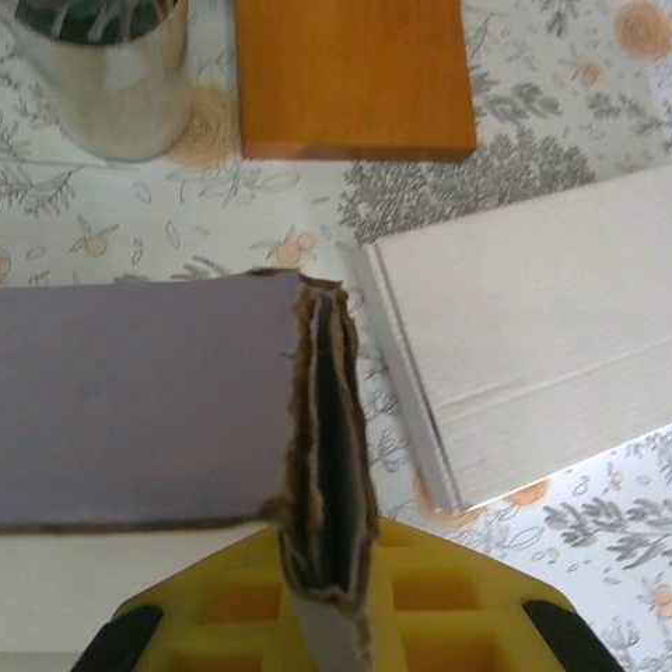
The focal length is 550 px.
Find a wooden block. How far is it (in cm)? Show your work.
Position in the image: (345, 77)
Endpoints: (240, 80), (468, 80)
Size in pixels = 468 - 240 = 228 px
Real size ~ 11.8 cm
Distance = focal length * real size / size in pixels = 550 * 11.8 / 228 = 28.5 cm
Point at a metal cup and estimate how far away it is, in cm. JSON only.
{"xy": [121, 97], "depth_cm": 20.7}
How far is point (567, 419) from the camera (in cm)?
25.9
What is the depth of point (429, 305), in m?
0.25
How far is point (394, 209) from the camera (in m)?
0.29
